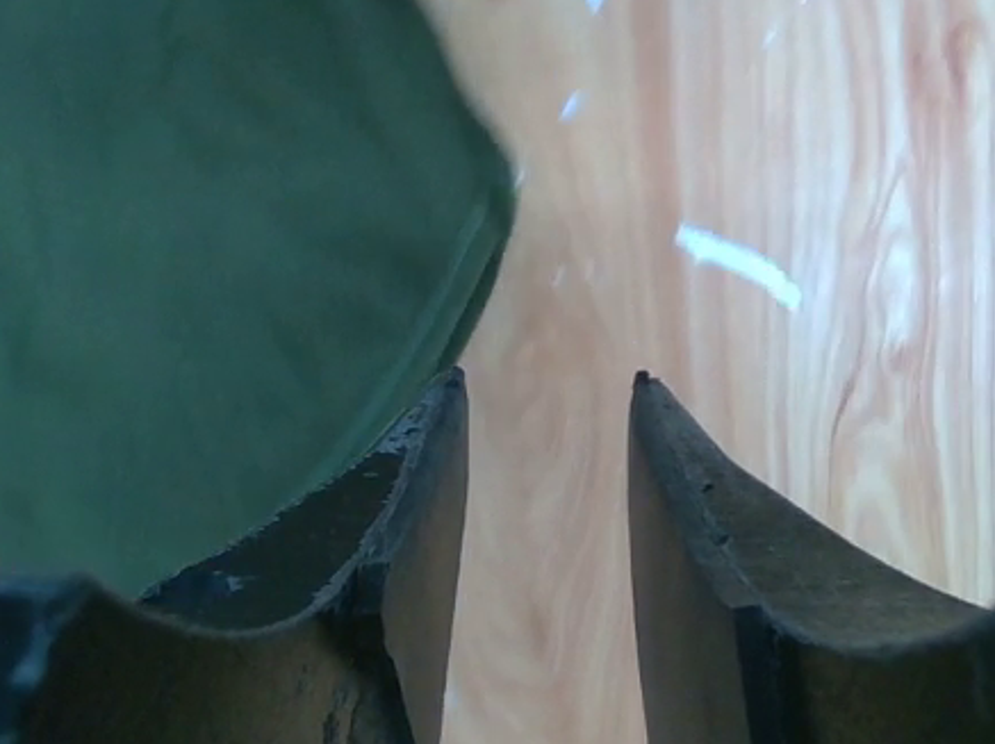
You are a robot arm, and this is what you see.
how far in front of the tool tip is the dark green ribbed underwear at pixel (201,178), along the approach 8.5 centimeters
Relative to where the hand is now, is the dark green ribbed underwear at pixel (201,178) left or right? left
